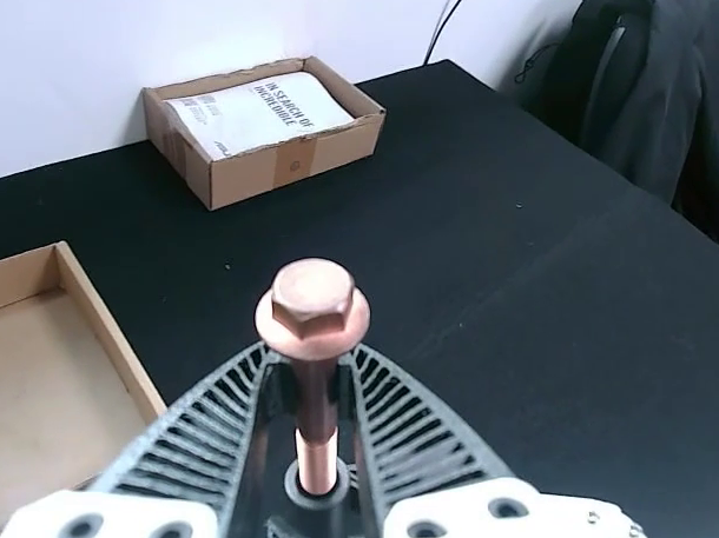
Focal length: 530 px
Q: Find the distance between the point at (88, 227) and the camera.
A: 41.5 cm
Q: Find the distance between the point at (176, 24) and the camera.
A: 46.0 cm
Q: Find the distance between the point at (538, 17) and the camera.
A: 83.8 cm
